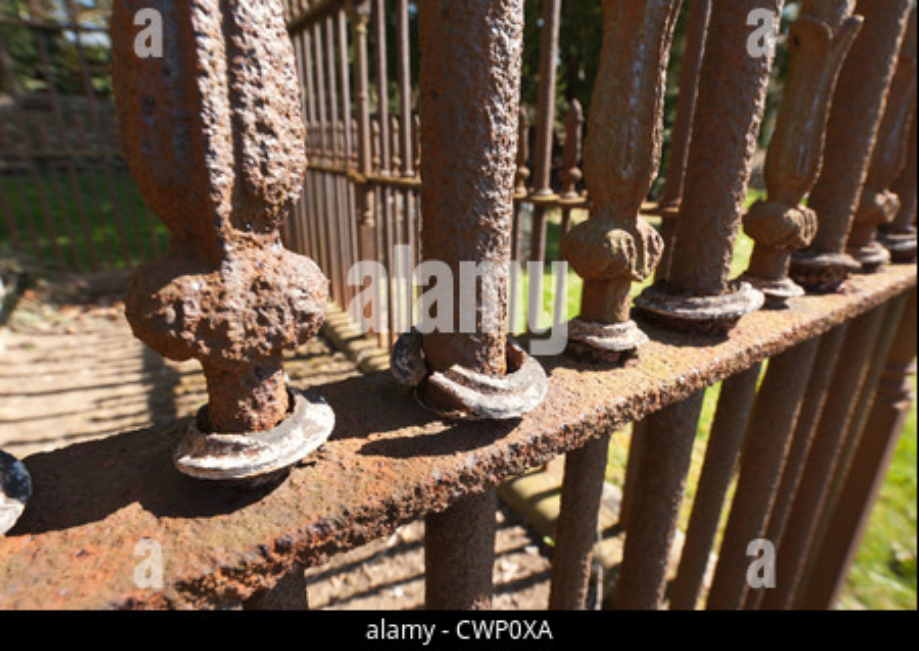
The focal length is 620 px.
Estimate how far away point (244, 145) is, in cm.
14.1
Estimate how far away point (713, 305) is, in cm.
24.7
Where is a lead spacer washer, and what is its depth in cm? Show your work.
Position in the image: (256, 445)
Opposite edges: (176, 466), (333, 423)
Span in the image = √((333 − 176)² + (466 − 423)²) = 163 px
Real span ≈ 4.2 cm
Depth = focal length × real span ÷ span in the image = 620 × 4.2 ÷ 163 = 16.0 cm
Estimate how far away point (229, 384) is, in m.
0.160
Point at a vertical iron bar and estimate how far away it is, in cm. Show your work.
Position in the image: (824, 458)
Opposite edges: (775, 609), (875, 309)
Span in the image = √((875 − 775)² + (609 − 309)²) = 316 px
Real span ≈ 21.0 cm
Depth = focal length × real span ÷ span in the image = 620 × 21.0 ÷ 316 = 41.2 cm
